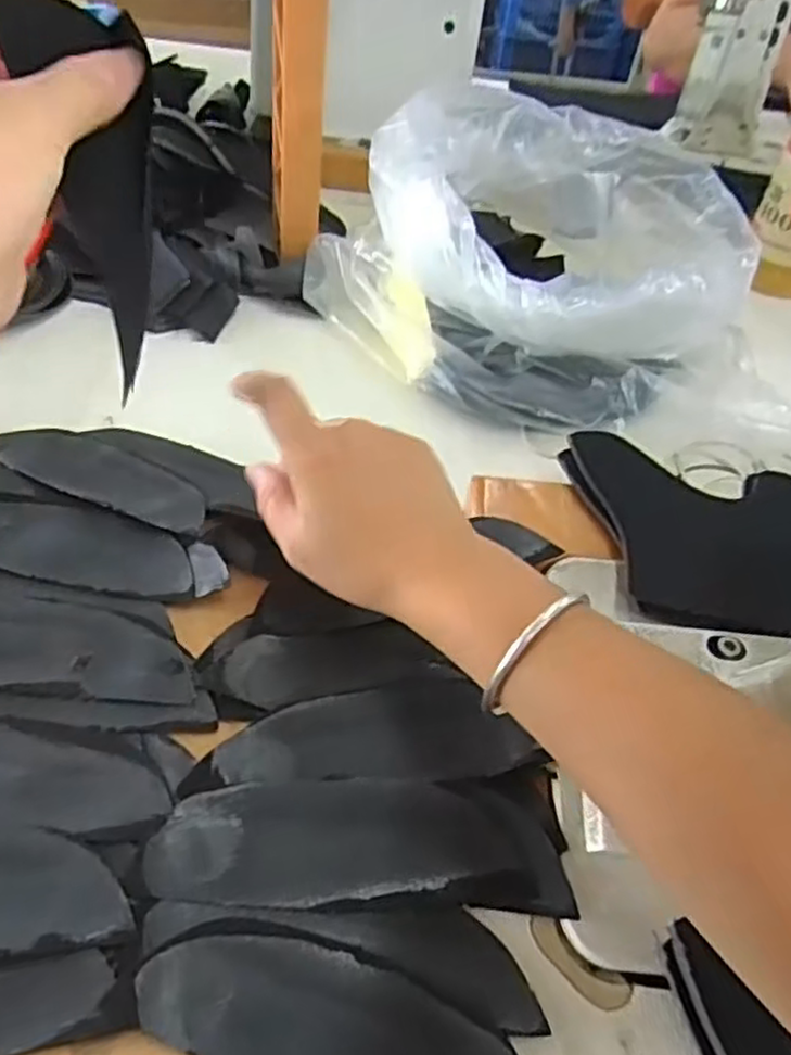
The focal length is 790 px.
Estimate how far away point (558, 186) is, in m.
0.468
